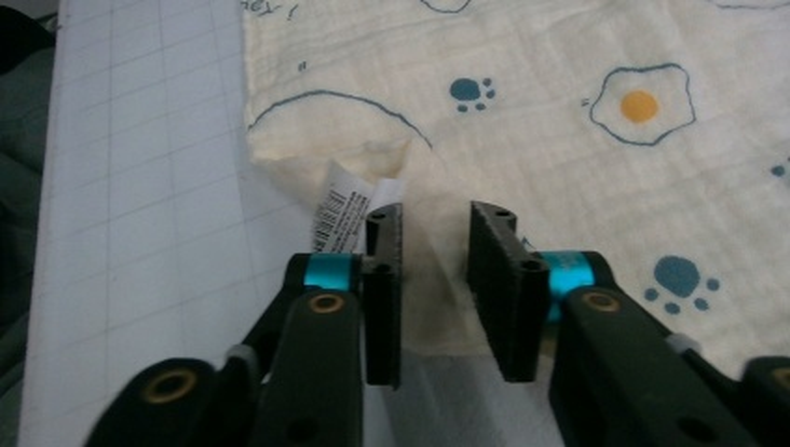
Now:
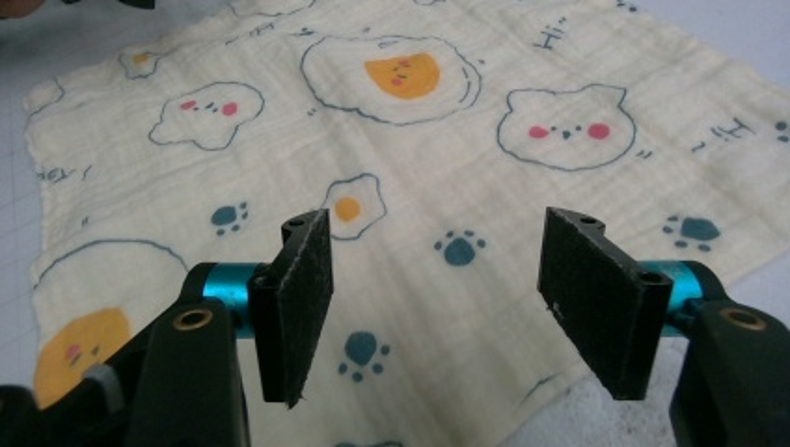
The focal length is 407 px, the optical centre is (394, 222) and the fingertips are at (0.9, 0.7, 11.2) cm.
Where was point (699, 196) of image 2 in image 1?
out of view
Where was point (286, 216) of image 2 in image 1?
[546, 106]
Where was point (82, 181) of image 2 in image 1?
[289, 21]
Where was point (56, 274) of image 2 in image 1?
[275, 119]
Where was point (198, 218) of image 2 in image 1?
[432, 87]
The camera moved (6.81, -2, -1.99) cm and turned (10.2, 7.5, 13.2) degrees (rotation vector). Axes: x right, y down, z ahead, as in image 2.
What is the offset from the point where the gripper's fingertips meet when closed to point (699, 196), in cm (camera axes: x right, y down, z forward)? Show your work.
In image 1: out of view, so can't triangulate
Estimated depth ≈ 14.2 cm
Right of the camera ≈ 10.8 cm
Down from the camera ≈ -0.9 cm
From the fingertips = (right, down, depth) − fingertips = (10.8, -0.9, 14.2) − (0.9, 0.7, 11.2) = (9.9, -1.6, 3.0) cm
Between the fingers? no
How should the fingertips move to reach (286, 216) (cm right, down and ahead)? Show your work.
In image 1: (546, 106)
Lens distortion: small
Corrected for the turn = (546, 106) rotated by (-10.2, -7.5, -13.2) degrees = (464, 160)
Disparity in x = 464 − 286 = 178 px
Pixels from centre = 464 − 394 = 70 px
Depth = (focal length × move right − pixels from centre × move ahead) ÷ disparity = (407 × 6.81 − 70 × (-1.99)) ÷ 178 = (2771.67 − (-139.3)) ÷ 178 = 2910.97 ÷ 178 = 16.4 cm
Right of the camera = (x − centre x) × depth ÷ focal length = (286 − 394) × 16.4 ÷ 407 = -4.4 cm
Down from the camera = (y − centre y) × depth ÷ focal length = (216 − 222) × 16.4 ÷ 407 = -0.2 cm
From the fingertips = (right, down, depth) − fingertips = (-4.4, -0.2, 16.4) − (0.9, 0.7, 11.2) = (-5.3, -0.9, 5.2) cm
Between the fingers? no
